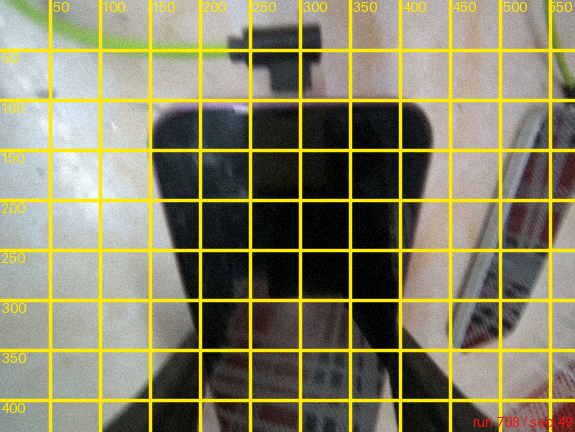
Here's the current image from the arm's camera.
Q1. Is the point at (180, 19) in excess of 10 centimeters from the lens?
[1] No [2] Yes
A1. 1

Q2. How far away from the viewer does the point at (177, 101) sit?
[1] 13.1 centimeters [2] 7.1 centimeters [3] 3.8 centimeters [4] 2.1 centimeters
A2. 2

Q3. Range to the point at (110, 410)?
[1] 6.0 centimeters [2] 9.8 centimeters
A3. 2

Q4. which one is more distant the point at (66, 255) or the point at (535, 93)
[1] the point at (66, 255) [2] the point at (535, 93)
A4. 2

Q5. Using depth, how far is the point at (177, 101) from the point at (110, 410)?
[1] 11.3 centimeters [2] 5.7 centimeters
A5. 1

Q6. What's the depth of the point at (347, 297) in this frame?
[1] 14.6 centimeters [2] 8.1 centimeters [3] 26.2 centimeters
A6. 2

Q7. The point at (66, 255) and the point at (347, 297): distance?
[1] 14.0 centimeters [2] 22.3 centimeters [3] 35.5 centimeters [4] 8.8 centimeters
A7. 4

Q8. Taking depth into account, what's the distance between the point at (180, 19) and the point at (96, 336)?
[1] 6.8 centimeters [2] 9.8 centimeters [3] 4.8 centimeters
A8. 2

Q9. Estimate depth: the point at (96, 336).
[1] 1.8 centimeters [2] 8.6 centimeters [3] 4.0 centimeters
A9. 2

